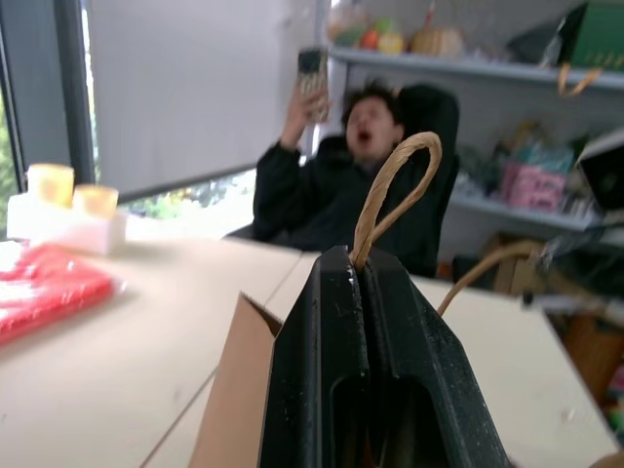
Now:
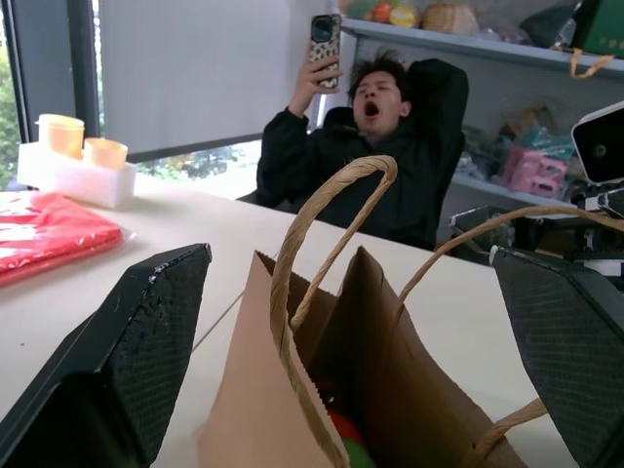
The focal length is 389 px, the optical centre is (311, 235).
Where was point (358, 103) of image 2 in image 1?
[351, 130]
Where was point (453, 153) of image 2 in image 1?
[449, 176]
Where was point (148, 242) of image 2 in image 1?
[141, 290]
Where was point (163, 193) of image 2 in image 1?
[156, 235]
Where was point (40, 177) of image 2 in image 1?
[30, 229]
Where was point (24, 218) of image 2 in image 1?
[13, 274]
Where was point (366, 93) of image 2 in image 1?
[358, 119]
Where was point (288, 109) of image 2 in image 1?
[280, 142]
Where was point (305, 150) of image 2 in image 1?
[299, 181]
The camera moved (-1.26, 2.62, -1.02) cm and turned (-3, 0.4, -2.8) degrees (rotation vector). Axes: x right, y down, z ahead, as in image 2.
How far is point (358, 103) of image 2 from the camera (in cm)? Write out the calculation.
In image 1: (351, 130)
Lens distortion: small
Without the rotation = (351, 130) rotated by (3, -0.4, 2.8) degrees = (355, 110)
Parallax in y = 110 − 103 = 7 px, too small to triangulate
Estimated depth ≈ 104.5 cm
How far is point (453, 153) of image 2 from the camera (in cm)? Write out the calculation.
In image 1: (449, 176)
Lens distortion: small
Without the rotation = (449, 176) rotated by (3, -0.4, 2.8) degrees = (450, 162)
Parallax in y = 162 − 153 = 9 px, too small to triangulate
Estimated depth ≈ 106.0 cm
